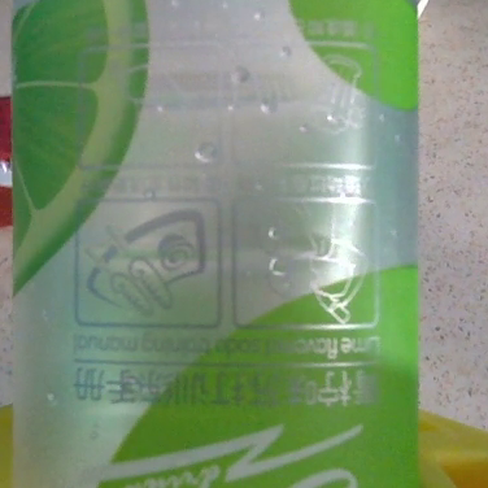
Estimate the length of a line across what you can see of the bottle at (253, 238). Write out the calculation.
Actual size ≈ 4.7 cm
Edge pixels: (13, 238), (415, 238)
Apparent size = 415 - 13 = 402 px
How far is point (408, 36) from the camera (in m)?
0.06
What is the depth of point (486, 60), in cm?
43.9
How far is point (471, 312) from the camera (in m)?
0.30
